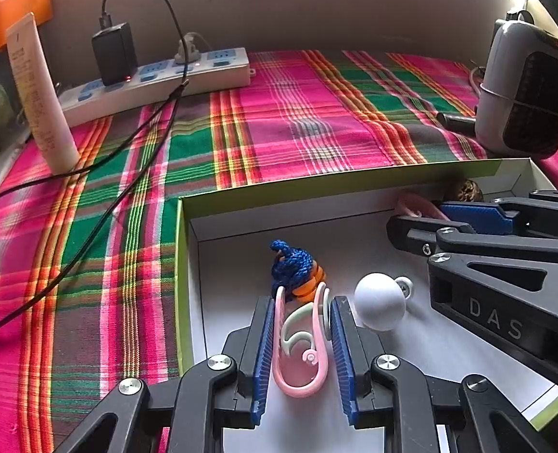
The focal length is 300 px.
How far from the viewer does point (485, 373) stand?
10.6 centimetres

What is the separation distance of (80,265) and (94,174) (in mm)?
91

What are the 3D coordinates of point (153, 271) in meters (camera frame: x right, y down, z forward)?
(-0.068, 0.024, 0.150)

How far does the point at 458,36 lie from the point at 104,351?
69.8cm

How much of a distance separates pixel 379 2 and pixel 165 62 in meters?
0.367

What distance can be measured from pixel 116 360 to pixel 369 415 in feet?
0.389

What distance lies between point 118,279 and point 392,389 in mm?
146

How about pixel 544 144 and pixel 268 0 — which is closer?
pixel 544 144

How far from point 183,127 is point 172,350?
0.617 feet

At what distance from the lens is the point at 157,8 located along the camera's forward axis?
1.124ft

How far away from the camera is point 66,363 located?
0.115 metres

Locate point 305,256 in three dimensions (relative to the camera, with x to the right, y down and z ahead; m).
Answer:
(0.012, 0.013, 0.132)

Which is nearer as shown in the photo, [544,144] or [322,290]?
[322,290]

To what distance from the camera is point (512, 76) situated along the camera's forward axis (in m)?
0.158

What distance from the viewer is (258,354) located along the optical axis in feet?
0.273

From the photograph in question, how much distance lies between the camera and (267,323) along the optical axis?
0.330 ft

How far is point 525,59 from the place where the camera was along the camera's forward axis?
0.142 meters

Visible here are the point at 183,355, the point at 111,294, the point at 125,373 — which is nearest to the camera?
the point at 183,355

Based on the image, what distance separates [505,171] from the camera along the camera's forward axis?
164 millimetres

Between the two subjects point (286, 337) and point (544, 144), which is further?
point (544, 144)

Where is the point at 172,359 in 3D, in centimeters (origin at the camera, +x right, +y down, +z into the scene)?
(-5.0, 6.1, 12.1)

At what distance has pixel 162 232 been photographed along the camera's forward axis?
0.167 m

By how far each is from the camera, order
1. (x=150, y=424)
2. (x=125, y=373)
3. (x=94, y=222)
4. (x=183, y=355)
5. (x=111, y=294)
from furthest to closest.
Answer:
1. (x=94, y=222)
2. (x=111, y=294)
3. (x=125, y=373)
4. (x=183, y=355)
5. (x=150, y=424)
